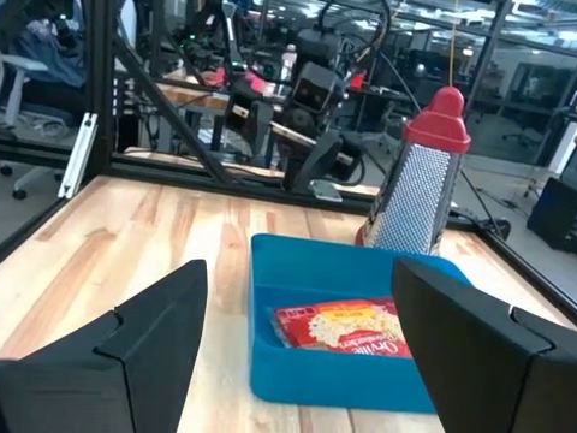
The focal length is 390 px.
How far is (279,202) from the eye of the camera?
2.373 feet

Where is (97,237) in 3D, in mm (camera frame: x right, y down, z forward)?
(-247, 27, 495)

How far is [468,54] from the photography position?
466.5 cm

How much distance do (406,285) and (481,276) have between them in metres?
0.59

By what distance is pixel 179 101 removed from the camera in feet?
5.21

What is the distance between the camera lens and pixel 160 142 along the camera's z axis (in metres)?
1.69

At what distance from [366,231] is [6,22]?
683 millimetres

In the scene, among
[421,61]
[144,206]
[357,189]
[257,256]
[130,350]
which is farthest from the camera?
[421,61]

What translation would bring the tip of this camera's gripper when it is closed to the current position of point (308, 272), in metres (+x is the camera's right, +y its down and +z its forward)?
(0.017, 0.048, 0.356)

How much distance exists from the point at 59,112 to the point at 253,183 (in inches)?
72.67

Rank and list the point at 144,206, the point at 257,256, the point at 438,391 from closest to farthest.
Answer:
the point at 438,391 → the point at 257,256 → the point at 144,206

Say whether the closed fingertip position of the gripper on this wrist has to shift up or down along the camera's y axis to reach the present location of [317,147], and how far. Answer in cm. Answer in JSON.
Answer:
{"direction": "up", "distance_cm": 10.3}

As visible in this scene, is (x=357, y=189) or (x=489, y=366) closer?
(x=489, y=366)

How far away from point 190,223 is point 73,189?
189mm

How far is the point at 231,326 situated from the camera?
1.316 ft

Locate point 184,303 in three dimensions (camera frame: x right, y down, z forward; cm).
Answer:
(-2.2, 1.9, 8.3)

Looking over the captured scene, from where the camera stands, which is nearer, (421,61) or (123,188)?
(123,188)

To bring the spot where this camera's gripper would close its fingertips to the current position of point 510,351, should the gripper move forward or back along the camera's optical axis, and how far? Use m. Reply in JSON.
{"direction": "back", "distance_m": 0.046}

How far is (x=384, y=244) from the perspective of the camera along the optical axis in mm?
549

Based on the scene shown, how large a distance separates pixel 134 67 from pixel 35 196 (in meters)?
2.00

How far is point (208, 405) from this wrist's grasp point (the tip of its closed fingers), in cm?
25.3

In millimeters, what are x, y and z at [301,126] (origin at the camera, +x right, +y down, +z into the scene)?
(16, -116, 508)

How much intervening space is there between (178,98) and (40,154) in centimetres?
99.2

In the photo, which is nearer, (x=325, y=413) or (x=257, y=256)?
(x=325, y=413)

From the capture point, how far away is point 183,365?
0.08 m

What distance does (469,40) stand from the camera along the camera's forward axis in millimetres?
4620

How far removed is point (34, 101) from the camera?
6.716 ft
